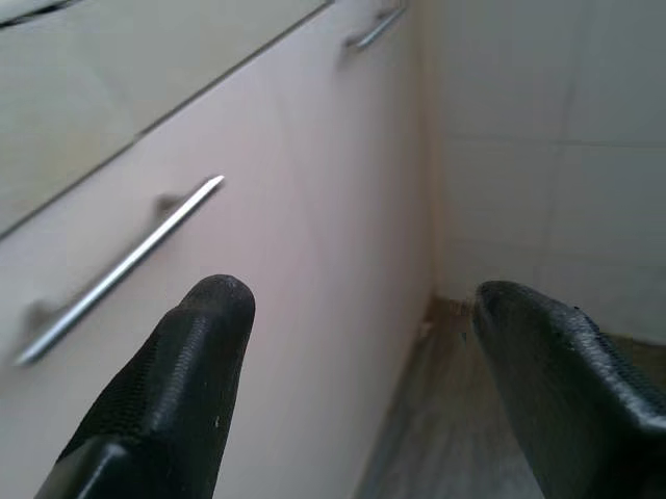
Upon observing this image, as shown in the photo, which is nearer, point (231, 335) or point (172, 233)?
point (231, 335)

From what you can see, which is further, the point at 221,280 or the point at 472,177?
the point at 472,177

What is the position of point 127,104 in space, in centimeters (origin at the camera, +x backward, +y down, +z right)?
(-21.7, -7.7, -10.7)

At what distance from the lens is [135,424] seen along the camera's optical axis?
0.06 meters

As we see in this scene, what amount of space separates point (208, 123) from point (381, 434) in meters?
0.71

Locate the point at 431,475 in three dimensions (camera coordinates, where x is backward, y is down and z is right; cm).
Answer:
(-78.9, 41.7, 18.1)

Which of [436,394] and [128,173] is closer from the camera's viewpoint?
[128,173]

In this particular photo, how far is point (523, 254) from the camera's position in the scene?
871 mm

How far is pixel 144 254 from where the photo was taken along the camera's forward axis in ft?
0.75

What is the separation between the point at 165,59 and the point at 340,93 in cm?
21.6

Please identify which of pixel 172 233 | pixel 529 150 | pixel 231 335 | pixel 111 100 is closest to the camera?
pixel 231 335

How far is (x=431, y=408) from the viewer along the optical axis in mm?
859

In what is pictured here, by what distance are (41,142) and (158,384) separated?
174 millimetres

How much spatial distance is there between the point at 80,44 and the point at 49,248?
95 millimetres

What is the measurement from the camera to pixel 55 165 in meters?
0.19

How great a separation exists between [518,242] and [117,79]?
0.81m

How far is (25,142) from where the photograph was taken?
17.8 cm

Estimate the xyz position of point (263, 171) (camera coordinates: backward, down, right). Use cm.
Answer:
(-33.6, -6.5, -5.6)

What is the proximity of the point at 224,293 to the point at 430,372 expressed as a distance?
34.91 inches

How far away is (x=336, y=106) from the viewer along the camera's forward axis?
41.7 centimetres

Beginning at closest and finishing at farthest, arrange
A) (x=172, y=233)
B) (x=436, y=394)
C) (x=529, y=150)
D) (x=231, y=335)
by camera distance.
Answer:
(x=231, y=335)
(x=172, y=233)
(x=529, y=150)
(x=436, y=394)

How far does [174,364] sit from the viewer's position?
0.209ft

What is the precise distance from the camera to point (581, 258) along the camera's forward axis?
82.7cm
